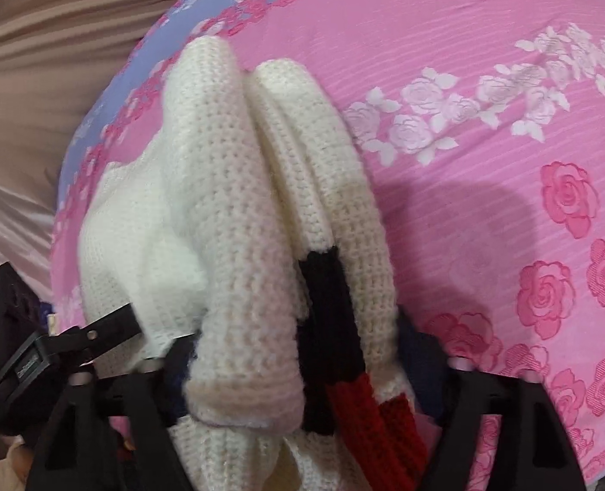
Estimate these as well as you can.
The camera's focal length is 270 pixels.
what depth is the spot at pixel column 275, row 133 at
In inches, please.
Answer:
Approximately 4.2 in.
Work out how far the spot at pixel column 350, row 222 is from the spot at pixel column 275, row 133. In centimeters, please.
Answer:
4.9 cm
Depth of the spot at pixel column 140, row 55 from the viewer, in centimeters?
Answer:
Looks like 37.1 cm.
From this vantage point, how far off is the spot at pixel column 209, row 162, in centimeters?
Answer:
Depth: 7.8 cm.
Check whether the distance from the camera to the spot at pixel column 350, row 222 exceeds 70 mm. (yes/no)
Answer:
Yes
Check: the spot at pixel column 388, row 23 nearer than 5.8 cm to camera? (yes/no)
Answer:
No
